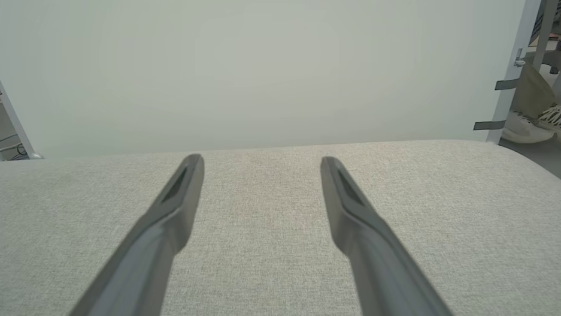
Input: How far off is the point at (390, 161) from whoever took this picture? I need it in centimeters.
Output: 43.3 cm.
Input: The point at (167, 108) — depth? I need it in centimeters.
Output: Around 68.4 cm.
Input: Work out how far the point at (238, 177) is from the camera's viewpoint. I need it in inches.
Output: 15.9 in, roughly.
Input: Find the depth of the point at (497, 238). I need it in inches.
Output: It's 11.9 in away.
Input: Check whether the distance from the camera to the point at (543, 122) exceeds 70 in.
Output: no
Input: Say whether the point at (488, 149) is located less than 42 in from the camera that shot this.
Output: yes
